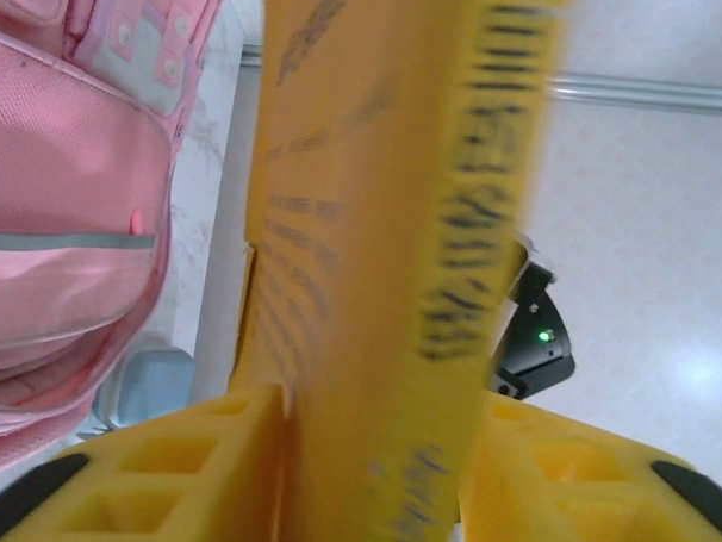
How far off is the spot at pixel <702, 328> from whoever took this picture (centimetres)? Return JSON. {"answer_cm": 72.7}
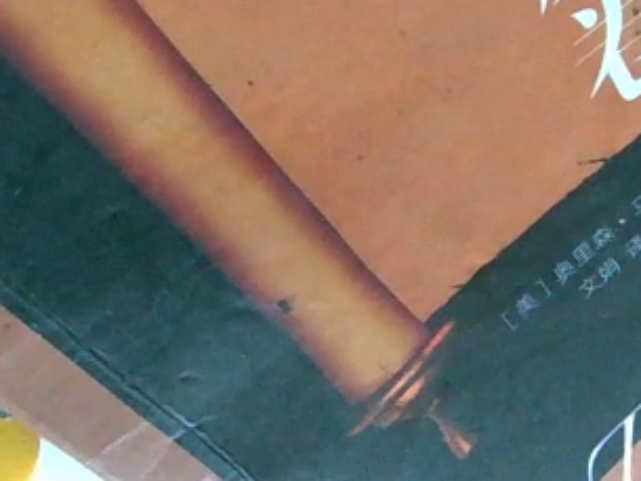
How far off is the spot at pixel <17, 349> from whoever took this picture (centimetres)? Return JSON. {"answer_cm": 7.7}
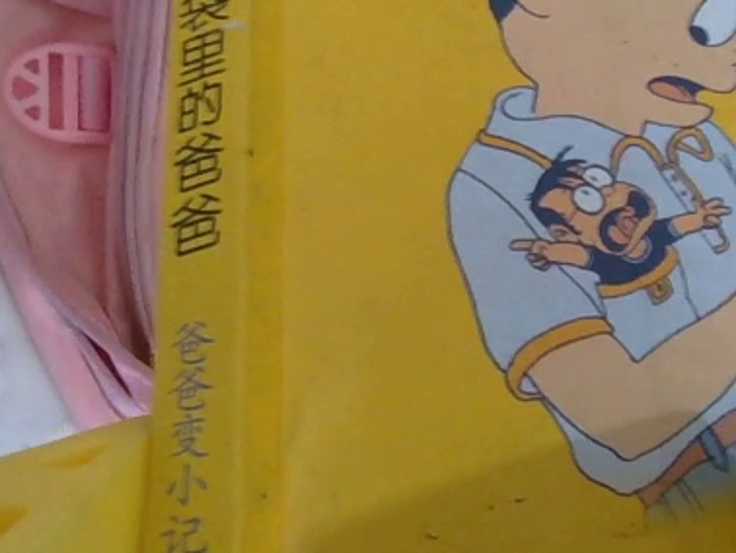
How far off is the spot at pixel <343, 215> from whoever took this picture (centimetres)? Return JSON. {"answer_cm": 9.7}
